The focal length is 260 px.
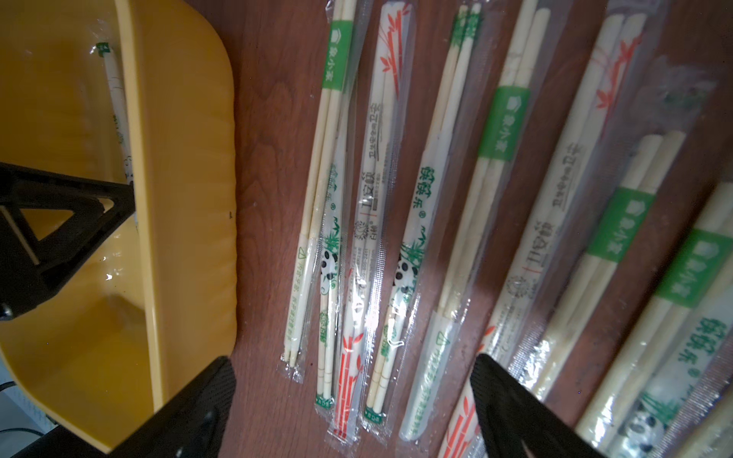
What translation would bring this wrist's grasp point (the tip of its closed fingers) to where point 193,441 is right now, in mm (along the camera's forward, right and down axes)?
(-22, -47, 7)

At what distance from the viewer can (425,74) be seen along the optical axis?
0.376 ft

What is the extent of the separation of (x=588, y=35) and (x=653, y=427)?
0.151 meters

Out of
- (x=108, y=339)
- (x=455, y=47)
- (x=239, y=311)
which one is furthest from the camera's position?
(x=108, y=339)

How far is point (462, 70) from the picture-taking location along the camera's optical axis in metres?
0.108

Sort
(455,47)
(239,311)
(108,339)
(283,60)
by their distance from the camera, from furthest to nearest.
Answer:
1. (108,339)
2. (239,311)
3. (283,60)
4. (455,47)

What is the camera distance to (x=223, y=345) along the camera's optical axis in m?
0.164

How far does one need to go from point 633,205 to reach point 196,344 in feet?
0.674

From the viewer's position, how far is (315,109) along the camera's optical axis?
134mm

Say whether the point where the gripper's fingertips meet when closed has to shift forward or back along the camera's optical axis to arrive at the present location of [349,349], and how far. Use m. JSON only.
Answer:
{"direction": "forward", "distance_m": 0.056}

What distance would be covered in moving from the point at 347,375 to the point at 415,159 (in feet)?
0.404

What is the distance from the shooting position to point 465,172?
0.118 metres

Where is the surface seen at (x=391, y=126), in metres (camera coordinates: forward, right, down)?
(0.122, 0.016, -0.044)

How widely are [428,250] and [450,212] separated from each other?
21 millimetres

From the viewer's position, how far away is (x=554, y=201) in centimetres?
10.7

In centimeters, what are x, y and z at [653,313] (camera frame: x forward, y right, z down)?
(10.2, 11.8, 3.2)

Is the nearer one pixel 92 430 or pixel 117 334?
pixel 92 430

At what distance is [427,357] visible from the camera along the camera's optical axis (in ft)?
0.443

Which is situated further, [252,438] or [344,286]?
[252,438]

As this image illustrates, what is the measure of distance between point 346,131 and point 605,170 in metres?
0.109

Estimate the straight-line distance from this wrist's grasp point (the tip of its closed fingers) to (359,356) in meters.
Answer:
0.059

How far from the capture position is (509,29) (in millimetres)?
102

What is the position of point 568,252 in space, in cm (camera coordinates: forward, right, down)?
(11.0, 9.0, 1.0)

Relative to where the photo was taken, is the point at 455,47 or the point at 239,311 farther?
the point at 239,311

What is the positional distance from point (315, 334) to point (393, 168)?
0.106 meters

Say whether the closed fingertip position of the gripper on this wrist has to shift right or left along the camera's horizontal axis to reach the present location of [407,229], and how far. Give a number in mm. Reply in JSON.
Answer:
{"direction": "right", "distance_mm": 25}

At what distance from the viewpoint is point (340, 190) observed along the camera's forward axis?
137 mm
